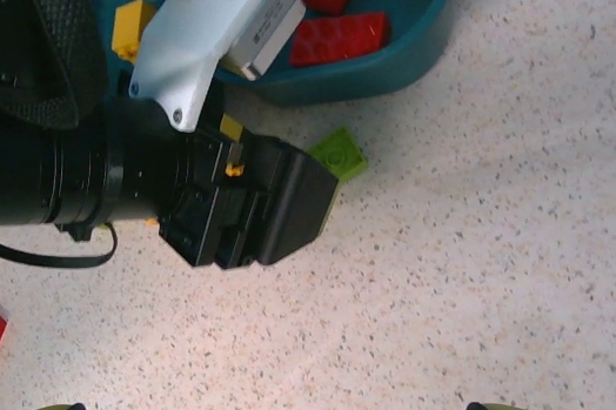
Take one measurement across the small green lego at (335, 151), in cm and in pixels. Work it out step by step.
Physical size ≈ 3.4 cm
Edges: (325, 138), (353, 177)
Apparent size = √((353 - 325)² + (177 - 138)²) = 48 px
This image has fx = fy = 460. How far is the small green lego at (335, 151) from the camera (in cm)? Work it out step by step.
Depth = focal length · physical size / apparent size = 460 · 3.4 / 48 = 32.6 cm
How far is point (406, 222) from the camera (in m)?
0.289
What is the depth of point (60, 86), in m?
0.142
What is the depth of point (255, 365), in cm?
32.6
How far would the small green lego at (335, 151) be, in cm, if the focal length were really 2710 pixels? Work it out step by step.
Depth = focal length · physical size / apparent size = 2710 · 3.4 / 48 = 192.0 cm
